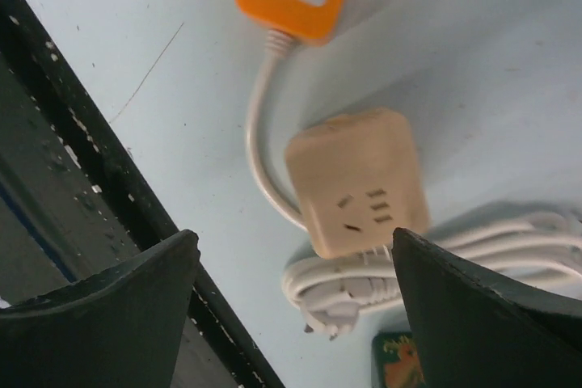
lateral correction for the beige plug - Right
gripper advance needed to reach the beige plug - 2.9 cm
